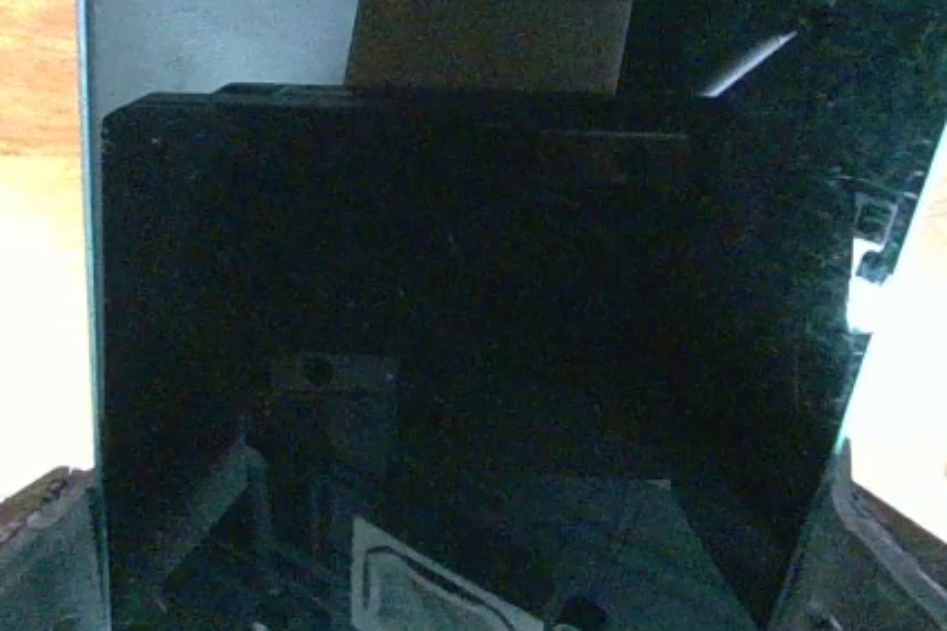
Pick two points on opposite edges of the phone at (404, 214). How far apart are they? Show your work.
Physical span: about 7.2 cm
Endpoints: (90, 214), (914, 214)
Span in the image = 914 - 90 = 824 px
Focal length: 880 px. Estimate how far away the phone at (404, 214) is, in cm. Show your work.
Distance = focal length * physical span / span in the image = 880 * 7.2 / 824 = 7.7 cm
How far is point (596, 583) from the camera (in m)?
0.09
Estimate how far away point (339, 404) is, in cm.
8.2
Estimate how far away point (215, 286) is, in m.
0.08
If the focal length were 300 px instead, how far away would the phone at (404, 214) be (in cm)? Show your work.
Distance = focal length * physical span / span in the image = 300 * 7.2 / 824 = 2.6 cm
